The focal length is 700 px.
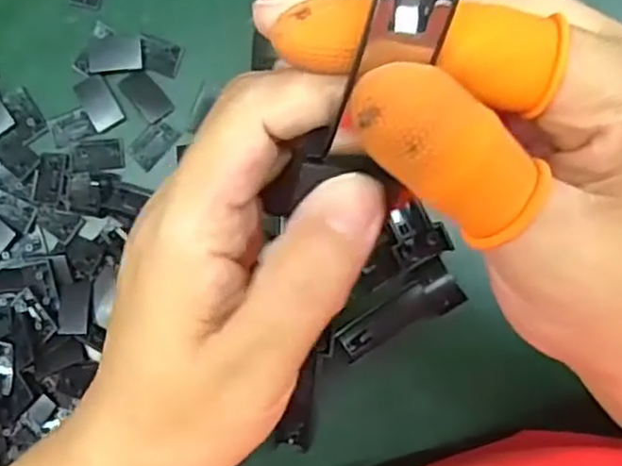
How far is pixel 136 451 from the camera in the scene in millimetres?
187

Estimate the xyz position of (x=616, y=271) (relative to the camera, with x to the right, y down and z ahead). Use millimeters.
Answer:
(67, 9, 167)

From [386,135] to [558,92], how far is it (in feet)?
0.126

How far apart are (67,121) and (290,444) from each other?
191 mm

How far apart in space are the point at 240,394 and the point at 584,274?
0.276 feet

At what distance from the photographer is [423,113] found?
150mm

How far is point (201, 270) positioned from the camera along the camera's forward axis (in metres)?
0.169

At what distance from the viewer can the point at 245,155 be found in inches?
6.53

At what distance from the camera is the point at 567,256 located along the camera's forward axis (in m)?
0.165

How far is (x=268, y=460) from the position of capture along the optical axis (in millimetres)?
327

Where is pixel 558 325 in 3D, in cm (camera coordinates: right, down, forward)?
(5.8, 2.3, 17.7)

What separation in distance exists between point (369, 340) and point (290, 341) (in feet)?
0.545

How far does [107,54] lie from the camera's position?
0.332 m

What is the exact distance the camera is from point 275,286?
0.165 meters

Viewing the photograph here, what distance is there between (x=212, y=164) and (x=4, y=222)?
0.205 m

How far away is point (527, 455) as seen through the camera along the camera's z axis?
254 mm

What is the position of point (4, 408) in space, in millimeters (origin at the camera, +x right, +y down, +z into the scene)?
(-150, 86, 320)

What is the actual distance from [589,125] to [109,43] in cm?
24.1
